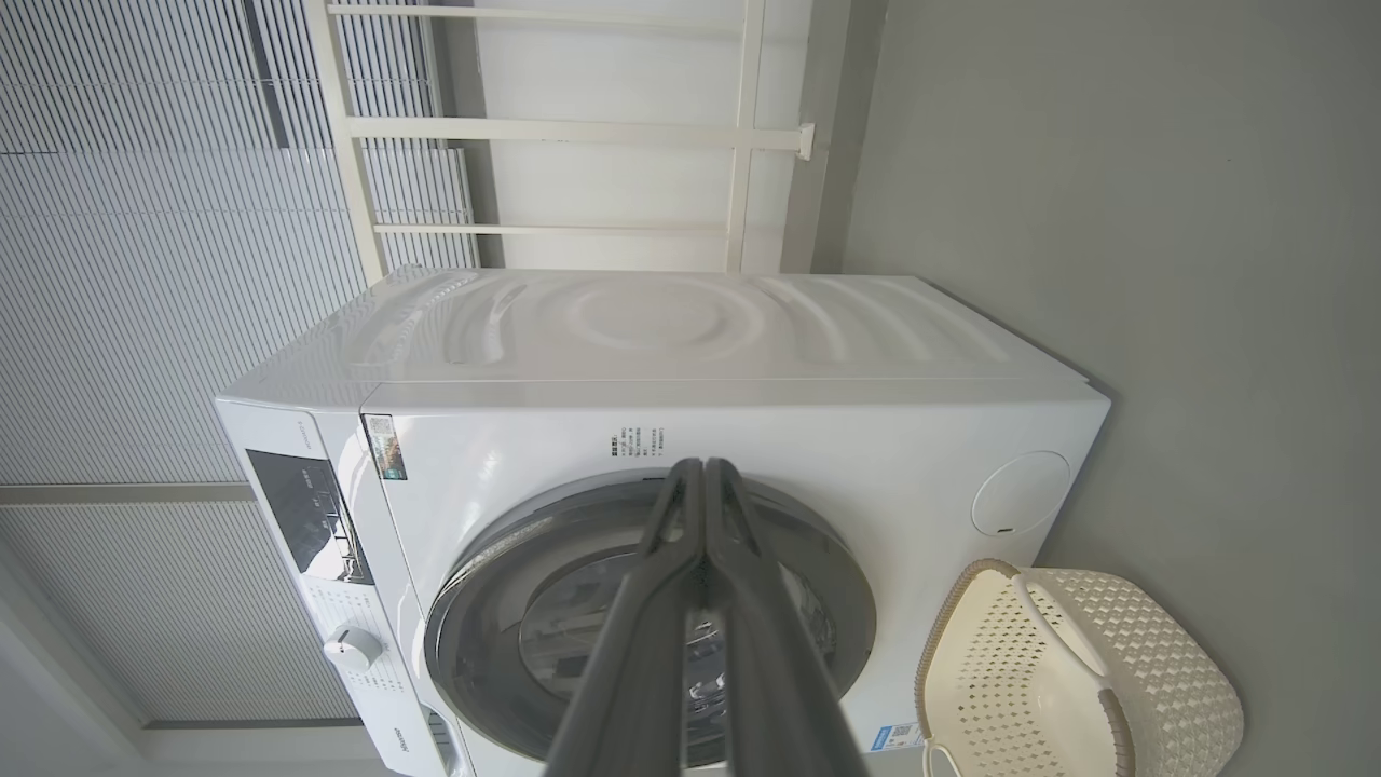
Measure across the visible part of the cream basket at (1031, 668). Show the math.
True span ~ 29.5 cm
Edges: (918, 668), (1217, 668)
Span in pixels = 1217 - 918 = 299 px
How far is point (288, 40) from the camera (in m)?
1.148
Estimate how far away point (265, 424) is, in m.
0.451
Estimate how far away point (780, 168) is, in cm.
132.2
